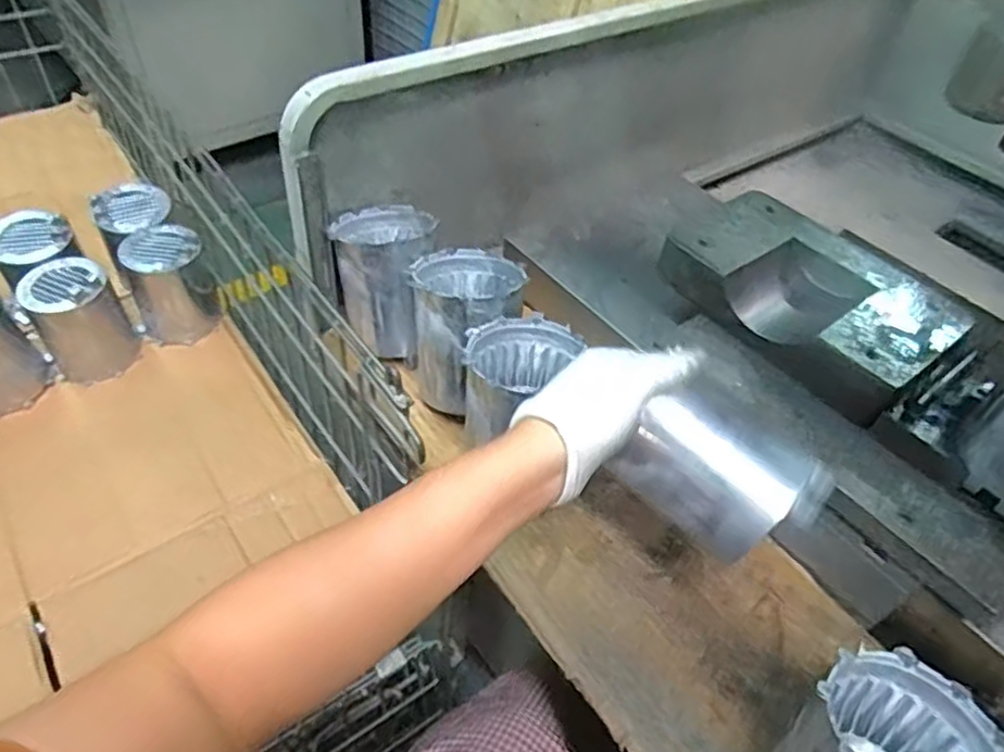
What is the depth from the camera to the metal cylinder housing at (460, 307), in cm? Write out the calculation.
Edge pixels: (462, 248), (462, 417)
Real size across the line of sight ~ 14.7 cm
Size in the image = 417 - 248 = 169 px
Focal length ~ 690 px
Distance = focal length * real size / size in the image = 690 * 14.7 / 169 = 60.0 cm
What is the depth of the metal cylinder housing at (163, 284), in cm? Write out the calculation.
Edge pixels: (148, 227), (193, 343)
Real size across the line of sight ~ 15.0 cm
Size in the image = sqrt((193 - 148)**2 + (343 - 227)**2) = 124 px
Distance = focal length * real size / size in the image = 690 * 15.0 / 124 = 83.5 cm
